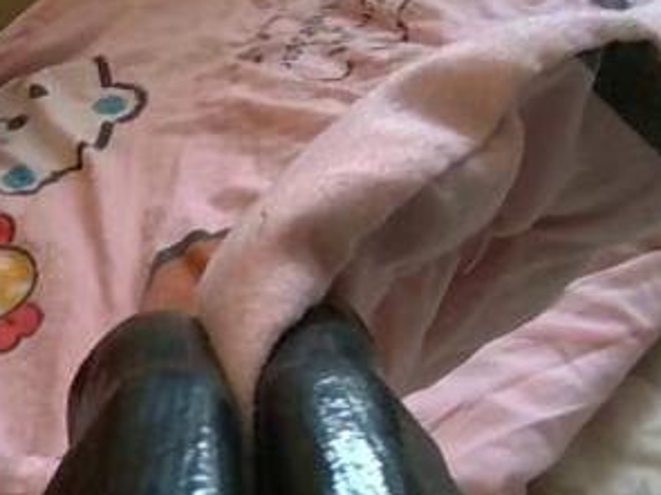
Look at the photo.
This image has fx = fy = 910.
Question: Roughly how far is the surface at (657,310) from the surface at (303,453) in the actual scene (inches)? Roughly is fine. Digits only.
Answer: 17

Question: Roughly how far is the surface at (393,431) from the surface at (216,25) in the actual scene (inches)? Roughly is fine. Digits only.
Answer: 31

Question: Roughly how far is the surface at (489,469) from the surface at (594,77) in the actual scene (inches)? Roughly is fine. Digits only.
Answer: 12

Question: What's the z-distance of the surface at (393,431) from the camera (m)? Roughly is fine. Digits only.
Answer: 0.07

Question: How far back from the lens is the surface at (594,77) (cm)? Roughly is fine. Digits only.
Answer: 11

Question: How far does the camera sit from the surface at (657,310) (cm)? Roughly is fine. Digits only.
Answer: 47

